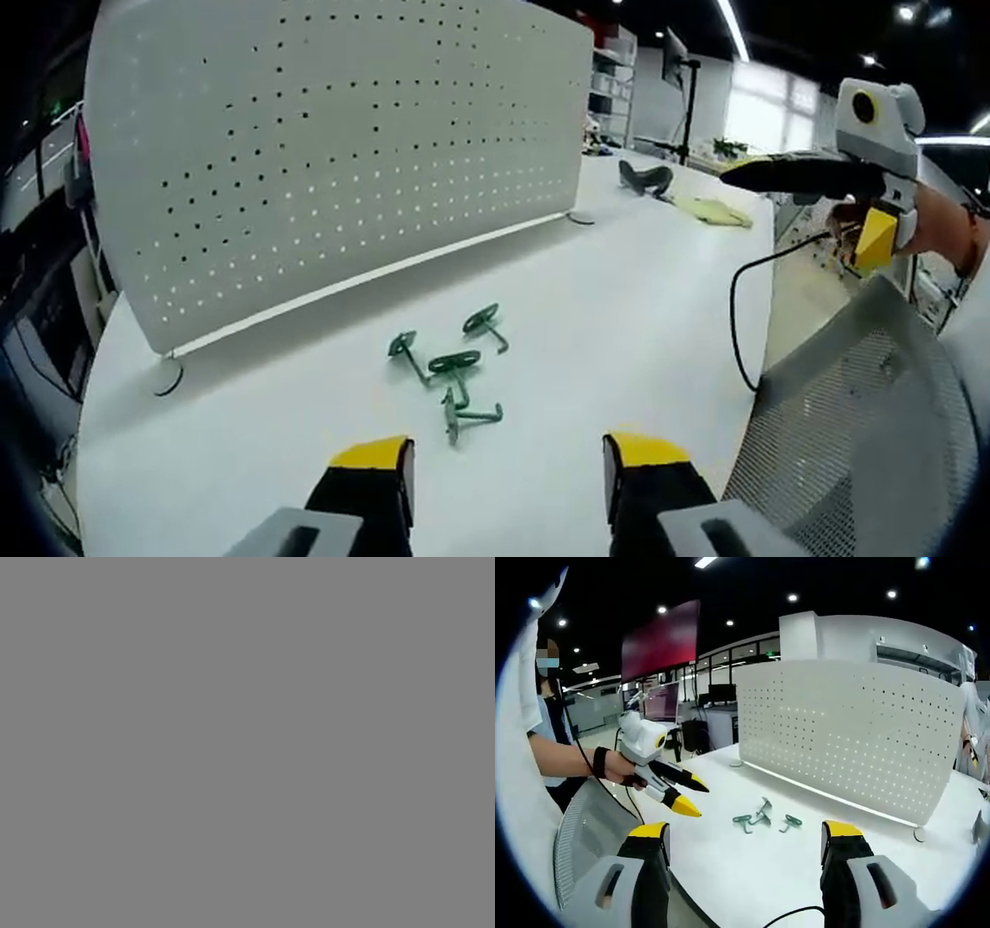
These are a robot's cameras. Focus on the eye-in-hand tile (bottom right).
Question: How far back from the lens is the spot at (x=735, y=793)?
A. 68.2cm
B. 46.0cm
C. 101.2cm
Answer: B

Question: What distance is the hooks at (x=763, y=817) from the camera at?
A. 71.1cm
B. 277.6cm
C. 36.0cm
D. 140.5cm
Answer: C

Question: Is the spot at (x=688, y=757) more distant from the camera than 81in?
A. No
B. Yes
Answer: B

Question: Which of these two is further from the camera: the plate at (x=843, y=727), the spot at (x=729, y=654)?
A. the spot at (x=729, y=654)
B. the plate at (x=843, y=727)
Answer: A

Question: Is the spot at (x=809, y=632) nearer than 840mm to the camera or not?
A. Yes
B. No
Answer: B

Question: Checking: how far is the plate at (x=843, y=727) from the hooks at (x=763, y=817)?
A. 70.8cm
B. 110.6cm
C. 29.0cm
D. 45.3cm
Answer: C

